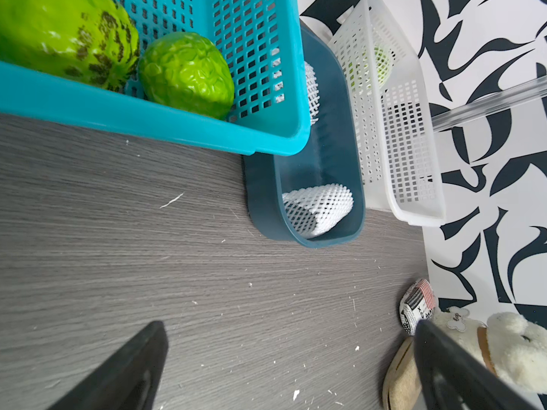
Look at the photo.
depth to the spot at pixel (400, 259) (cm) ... 55.2
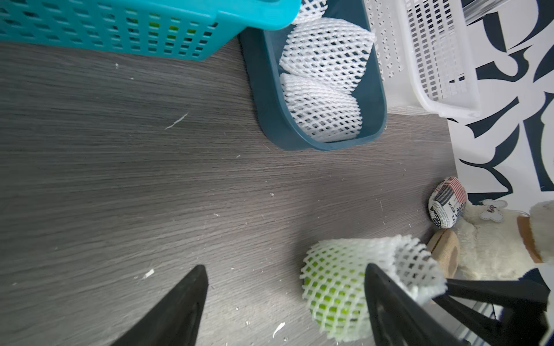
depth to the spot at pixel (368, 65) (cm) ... 24.4
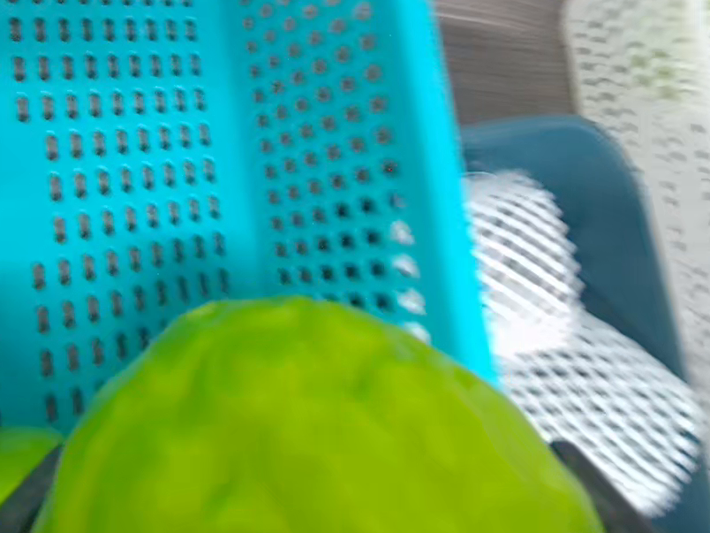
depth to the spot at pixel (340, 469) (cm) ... 6.8
